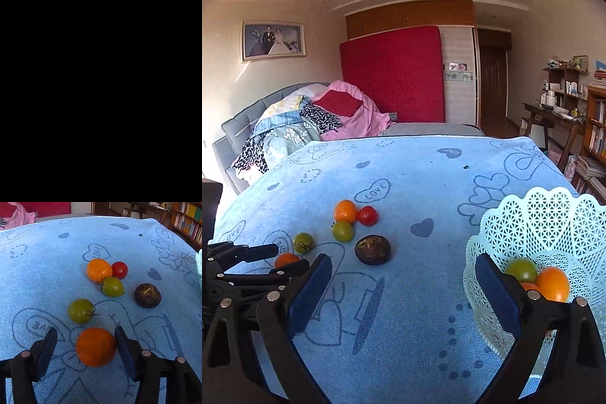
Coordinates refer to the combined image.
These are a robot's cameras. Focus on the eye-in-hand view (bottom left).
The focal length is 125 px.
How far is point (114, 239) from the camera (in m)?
0.301
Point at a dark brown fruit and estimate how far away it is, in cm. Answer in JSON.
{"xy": [147, 295], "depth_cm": 15.1}
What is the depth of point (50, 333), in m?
0.100
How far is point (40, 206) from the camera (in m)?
2.180
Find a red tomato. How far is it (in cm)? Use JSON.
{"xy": [119, 270], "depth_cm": 18.6}
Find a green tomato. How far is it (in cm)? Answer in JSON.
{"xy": [81, 311], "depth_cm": 13.3}
